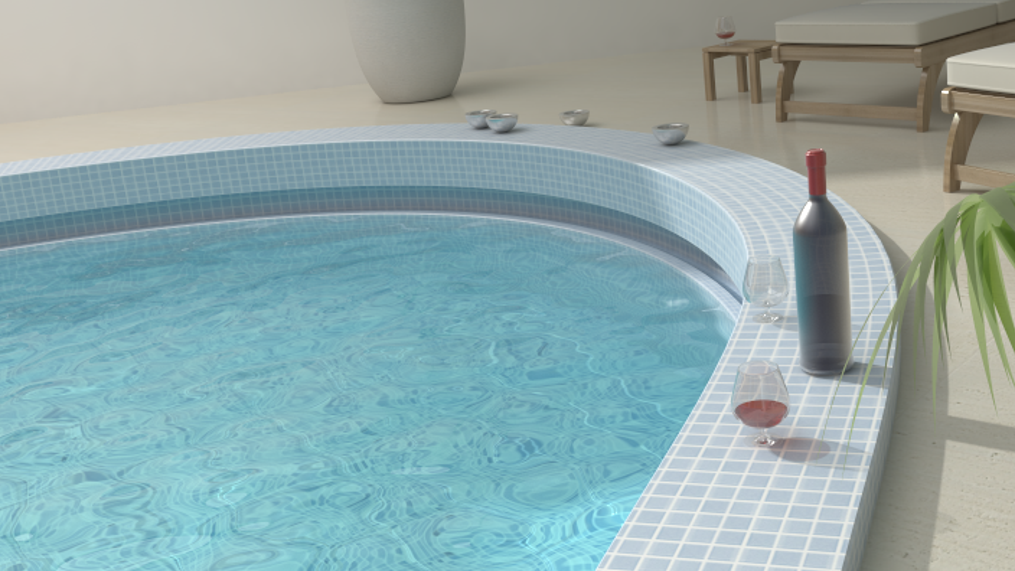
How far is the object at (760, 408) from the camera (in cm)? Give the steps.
Edges: (761, 360), (761, 444)
Real size ≈ 14.5 cm
Size in the image = 444 - 360 = 84 px
Focal length ≈ 1280 px
Depth = focal length * real size / size in the image = 1280 * 14.5 / 84 = 221.0 cm
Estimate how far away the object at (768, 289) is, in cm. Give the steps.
Edges: (767, 257), (767, 322)
Real size ≈ 14.3 cm
Size in the image = 322 - 257 = 65 px
Depth = focal length * real size / size in the image = 1280 * 14.3 / 65 = 281.6 cm
